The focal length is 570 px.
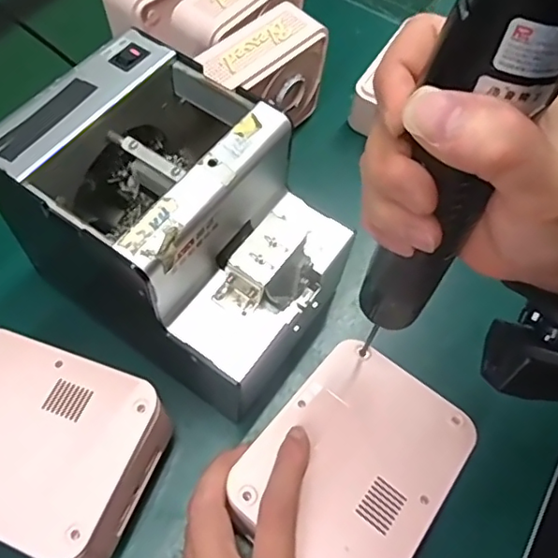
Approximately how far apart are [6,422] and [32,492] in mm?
44

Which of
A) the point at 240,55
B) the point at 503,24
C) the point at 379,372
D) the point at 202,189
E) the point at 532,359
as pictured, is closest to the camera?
the point at 503,24

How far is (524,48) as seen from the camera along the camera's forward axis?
159mm

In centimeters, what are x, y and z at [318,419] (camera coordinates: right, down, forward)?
(2.2, 8.0, 33.2)

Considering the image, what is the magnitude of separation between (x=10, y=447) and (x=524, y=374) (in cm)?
26.4

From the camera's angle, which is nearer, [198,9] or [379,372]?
[379,372]

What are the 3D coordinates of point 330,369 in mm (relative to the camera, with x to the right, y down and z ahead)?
(31, 55, 350)

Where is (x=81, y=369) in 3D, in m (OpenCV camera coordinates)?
(-0.115, 0.052, 0.333)

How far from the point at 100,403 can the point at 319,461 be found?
12.6 cm

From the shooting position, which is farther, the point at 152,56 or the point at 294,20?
the point at 294,20

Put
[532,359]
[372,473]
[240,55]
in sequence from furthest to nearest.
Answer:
[240,55] → [372,473] → [532,359]

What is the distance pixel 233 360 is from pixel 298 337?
1.86 inches

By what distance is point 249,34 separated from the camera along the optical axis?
0.41 m

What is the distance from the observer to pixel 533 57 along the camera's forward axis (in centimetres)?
16.1

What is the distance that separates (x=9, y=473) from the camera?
30.5cm

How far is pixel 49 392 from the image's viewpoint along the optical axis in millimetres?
327

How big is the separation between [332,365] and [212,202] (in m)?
0.13

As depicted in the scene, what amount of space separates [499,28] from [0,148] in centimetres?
24.5

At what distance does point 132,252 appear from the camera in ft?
0.88

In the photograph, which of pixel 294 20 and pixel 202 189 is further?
pixel 294 20

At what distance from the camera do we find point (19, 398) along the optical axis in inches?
12.86

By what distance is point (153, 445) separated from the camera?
1.095 ft

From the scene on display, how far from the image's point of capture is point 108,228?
0.39 m
